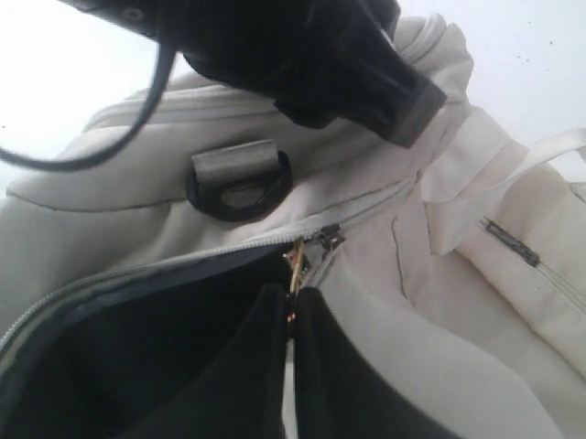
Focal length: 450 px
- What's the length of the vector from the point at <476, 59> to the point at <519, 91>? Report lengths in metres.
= 0.057
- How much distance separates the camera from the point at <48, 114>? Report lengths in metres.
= 0.419
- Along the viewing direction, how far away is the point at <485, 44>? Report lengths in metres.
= 0.499
